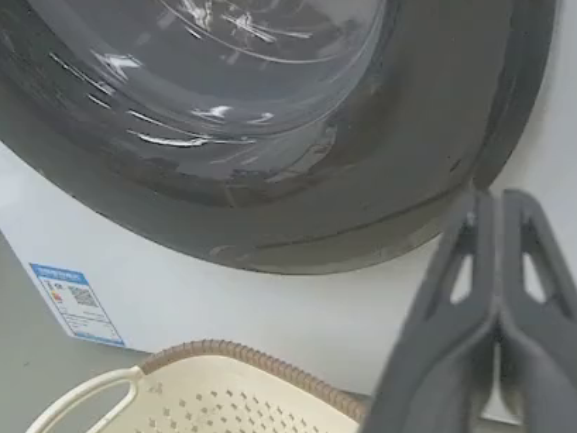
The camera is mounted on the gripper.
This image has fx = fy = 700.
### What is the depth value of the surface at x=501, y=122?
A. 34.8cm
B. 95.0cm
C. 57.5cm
A.

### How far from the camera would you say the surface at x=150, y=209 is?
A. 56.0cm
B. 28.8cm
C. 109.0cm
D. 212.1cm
A.

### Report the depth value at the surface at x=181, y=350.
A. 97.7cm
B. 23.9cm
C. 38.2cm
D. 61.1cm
D.

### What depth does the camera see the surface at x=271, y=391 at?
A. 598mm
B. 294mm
A.

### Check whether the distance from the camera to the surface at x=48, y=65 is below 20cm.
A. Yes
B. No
B.

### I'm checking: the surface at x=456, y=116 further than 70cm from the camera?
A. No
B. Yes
A.

